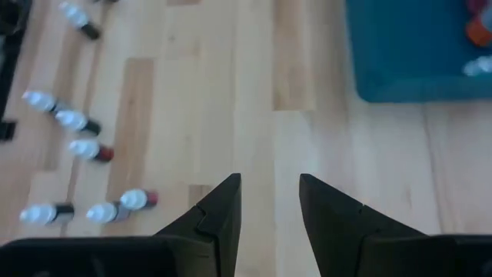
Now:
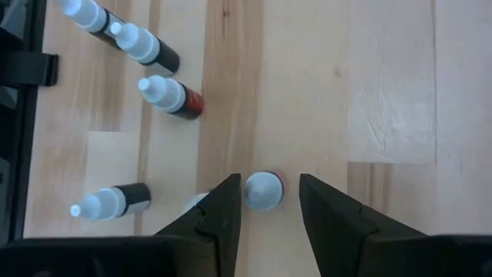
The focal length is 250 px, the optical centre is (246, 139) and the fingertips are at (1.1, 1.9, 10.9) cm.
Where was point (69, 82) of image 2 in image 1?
[22, 141]
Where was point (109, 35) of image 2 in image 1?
[55, 113]
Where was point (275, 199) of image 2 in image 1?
[139, 205]
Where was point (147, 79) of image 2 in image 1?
[78, 141]
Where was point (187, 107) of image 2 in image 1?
[101, 155]
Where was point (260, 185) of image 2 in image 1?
[134, 197]
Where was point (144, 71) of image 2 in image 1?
[76, 134]
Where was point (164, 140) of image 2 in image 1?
[87, 175]
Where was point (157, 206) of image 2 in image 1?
[78, 217]
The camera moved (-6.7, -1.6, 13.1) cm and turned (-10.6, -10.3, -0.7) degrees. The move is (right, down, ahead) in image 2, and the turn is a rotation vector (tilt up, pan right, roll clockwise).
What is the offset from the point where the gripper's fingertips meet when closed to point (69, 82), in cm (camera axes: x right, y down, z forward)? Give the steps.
Match in image 1: (22, 141)
Lens distortion: small, but the point shifts too little to triangulate reliably
Depth: about 19.0 cm
Right of the camera: about -13.6 cm
Down from the camera: about -4.4 cm
Offset = (right, down, depth) - fingertips = (-13.6, -4.4, 19.0) - (1.1, 1.9, 10.9) = (-14.7, -6.3, 8.1) cm
Would the fingertips close on that exact spot? no
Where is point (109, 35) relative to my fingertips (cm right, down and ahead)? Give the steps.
Match in image 1: (55, 113)
Lens distortion: small
Without the rotation = (55, 113) rotated by (10.6, 10.3, 0.7) degrees = (114, 68)
Parallax in y = 68 - 35 = 33 px
Pixels from centre = 68 - 139 = -71 px
Depth = (focal length * move down - pixels from centre * move ahead) / parallax = (250 * (-1.6) - (-71) * 13.1) / 33 = (-400 - (-930.1)) / 33 = 530.1 / 33 = 16.1 cm
Right of the camera = (x - centre x) * depth / focal length = (109 - 246) * 16.1 / 250 = -8.8 cm
Down from the camera = (y - centre y) * depth / focal length = (35 - 139) * 16.1 / 250 = -6.7 cm
Offset = (right, down, depth) - fingertips = (-8.8, -6.7, 16.1) - (1.1, 1.9, 10.9) = (-9.9, -8.6, 5.2) cm
Would the fingertips close on that exact spot? no
